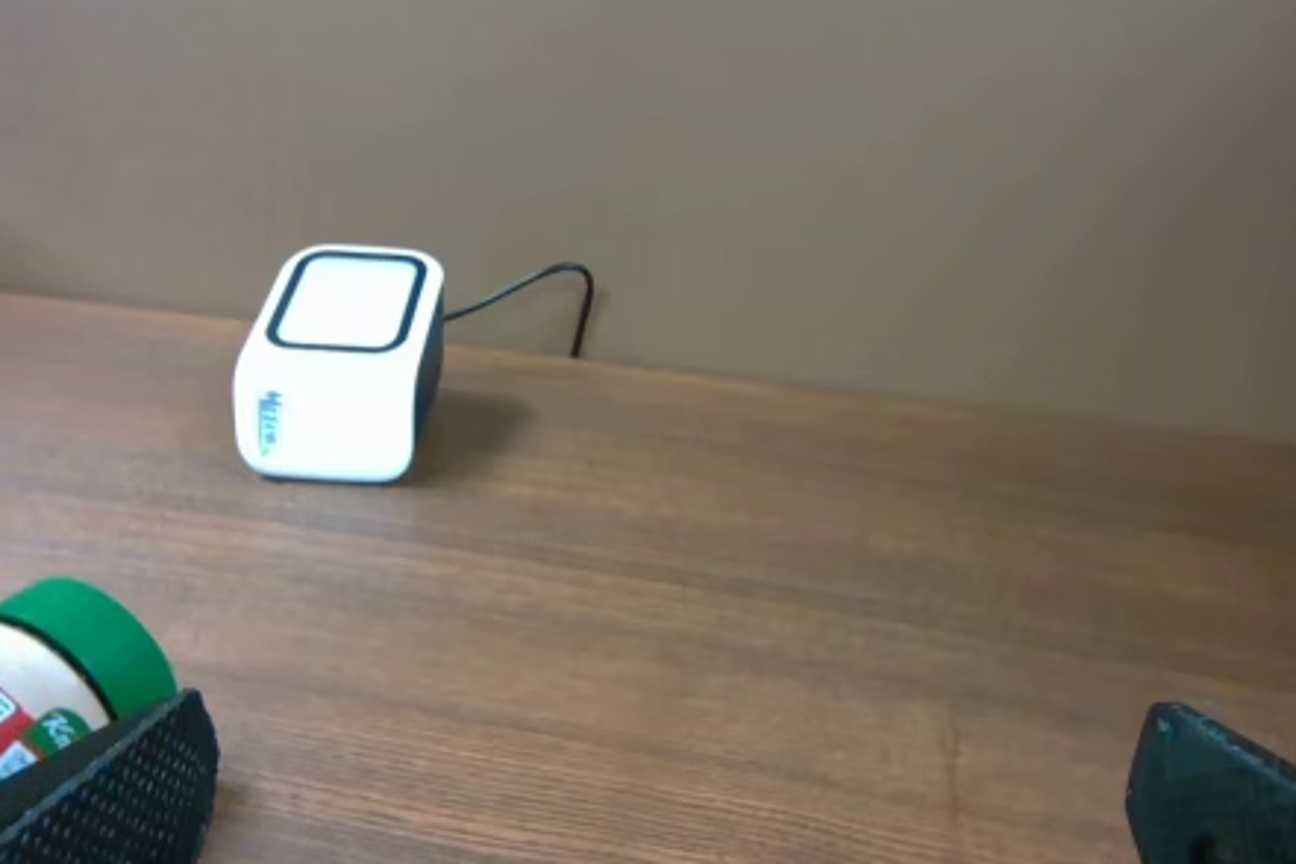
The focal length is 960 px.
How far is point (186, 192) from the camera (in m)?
0.633
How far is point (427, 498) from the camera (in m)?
0.478
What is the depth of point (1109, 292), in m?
0.583
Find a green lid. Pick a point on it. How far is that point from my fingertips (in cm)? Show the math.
Where the fingertips would meet: pixel (670, 747), depth ≈ 9.5 cm
Green lid: pixel (66, 609), depth ≈ 28.6 cm
Forward = object depth - fingertip depth = 28.6 - 9.5 = 19.1 cm
Right of the fingertips ≈ -18.3 cm
Down from the fingertips ≈ 3.0 cm
Total distance = √(forward² + right² + down²) = √(19.1² + (-18.3)² + 3.0²) = 26.6 cm
